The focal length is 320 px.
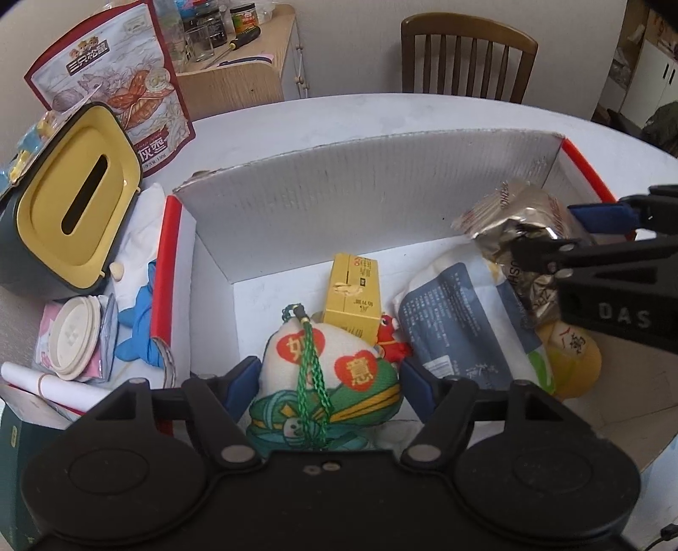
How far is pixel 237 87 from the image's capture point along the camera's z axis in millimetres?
376

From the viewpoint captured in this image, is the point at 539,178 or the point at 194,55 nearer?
the point at 539,178

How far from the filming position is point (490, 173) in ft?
0.65

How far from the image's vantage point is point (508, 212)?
14.9 cm

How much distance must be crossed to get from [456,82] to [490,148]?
912 mm

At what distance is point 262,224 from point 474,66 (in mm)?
1001

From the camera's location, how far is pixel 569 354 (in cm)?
15.3

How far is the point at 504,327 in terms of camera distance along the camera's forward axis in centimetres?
15.6

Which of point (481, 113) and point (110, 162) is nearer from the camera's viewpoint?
point (110, 162)

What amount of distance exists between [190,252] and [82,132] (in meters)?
0.21

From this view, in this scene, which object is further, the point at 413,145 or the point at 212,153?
the point at 212,153

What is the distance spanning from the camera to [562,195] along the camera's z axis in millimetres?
190

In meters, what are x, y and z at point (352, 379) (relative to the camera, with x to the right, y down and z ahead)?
(0.008, 0.039, 0.133)

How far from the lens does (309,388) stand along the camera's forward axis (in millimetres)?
126

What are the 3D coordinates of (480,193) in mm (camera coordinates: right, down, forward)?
(112, -73, 215)

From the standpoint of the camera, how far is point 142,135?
300 millimetres

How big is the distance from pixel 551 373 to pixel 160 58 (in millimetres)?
465

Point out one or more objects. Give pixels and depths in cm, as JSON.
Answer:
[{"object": "yellow-topped tissue box", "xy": [68, 211], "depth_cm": 20.4}, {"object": "printed snack bag", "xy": [118, 85], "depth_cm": 23.6}, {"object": "round white lid", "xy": [71, 334], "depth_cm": 21.4}, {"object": "embroidered pouch", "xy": [326, 381], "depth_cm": 13.0}, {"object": "yellow carton", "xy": [354, 292], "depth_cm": 18.0}, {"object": "blue-and-white bag", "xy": [466, 326], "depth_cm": 17.0}]
